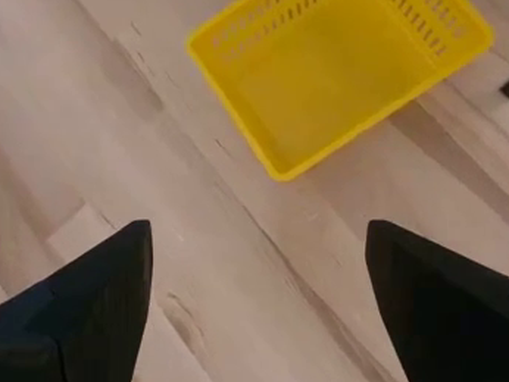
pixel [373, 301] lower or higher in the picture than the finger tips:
lower
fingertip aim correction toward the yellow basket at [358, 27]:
right 88 mm, up 23 mm
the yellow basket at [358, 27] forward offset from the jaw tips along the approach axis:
260 mm
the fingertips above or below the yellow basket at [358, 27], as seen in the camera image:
below
